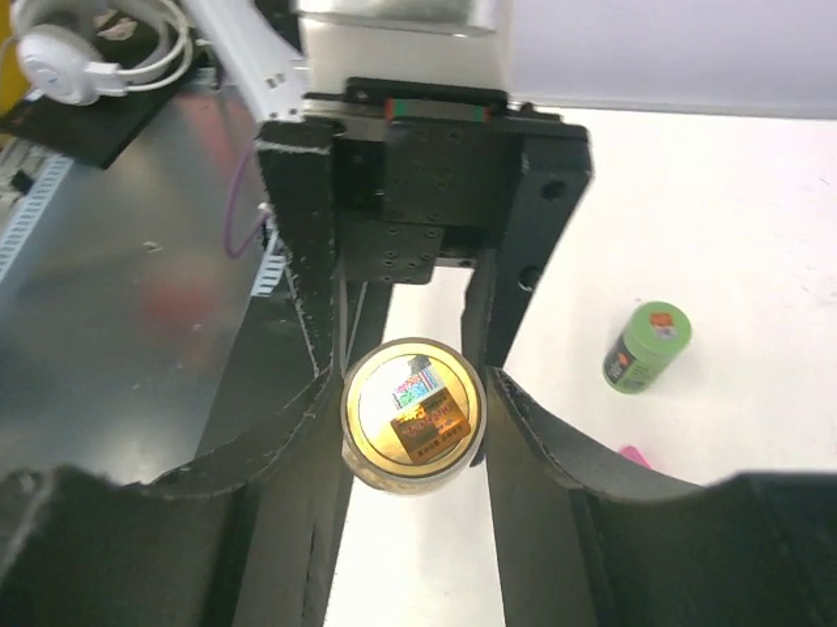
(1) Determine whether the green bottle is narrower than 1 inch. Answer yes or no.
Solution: no
